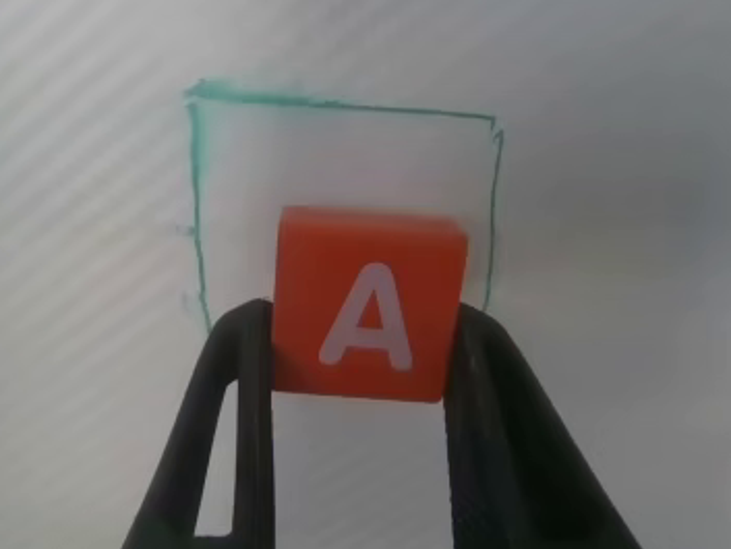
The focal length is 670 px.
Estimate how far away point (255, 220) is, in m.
0.129
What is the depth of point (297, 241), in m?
0.104
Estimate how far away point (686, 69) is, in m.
0.117
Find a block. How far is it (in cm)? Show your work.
Location: (371, 264)
Opposite edges: (273, 297), (457, 310)
Size in pixels = sqrt((457 - 273)^2 + (310 - 297)^2) = 184 px
Physical size ≈ 2.9 cm
Distance from the camera = focal length * physical size / size in pixels = 670 * 2.9 / 184 = 10.6 cm
